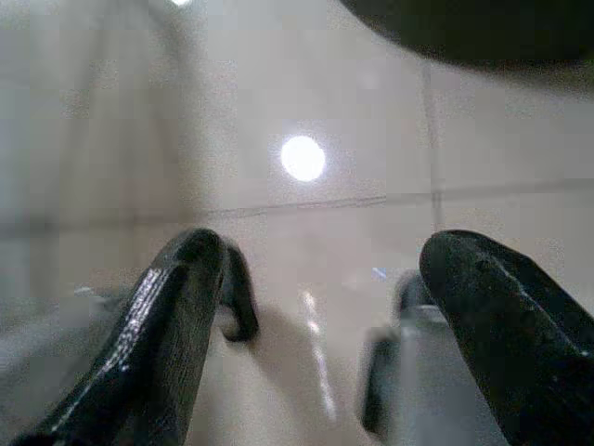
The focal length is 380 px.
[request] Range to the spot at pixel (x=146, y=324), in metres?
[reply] 0.062 metres or so.
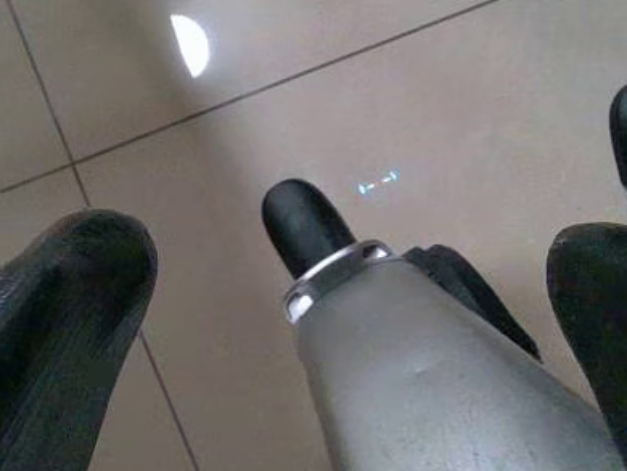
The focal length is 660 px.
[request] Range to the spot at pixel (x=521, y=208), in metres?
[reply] 0.642 metres or so.
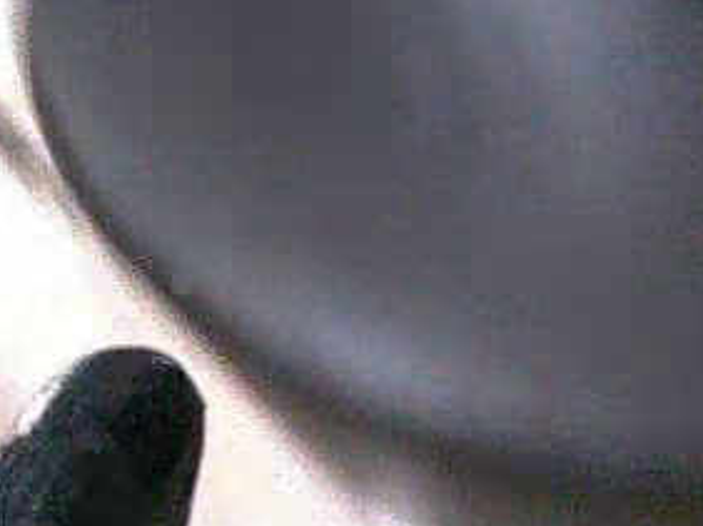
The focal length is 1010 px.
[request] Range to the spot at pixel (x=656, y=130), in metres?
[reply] 0.368 metres or so.
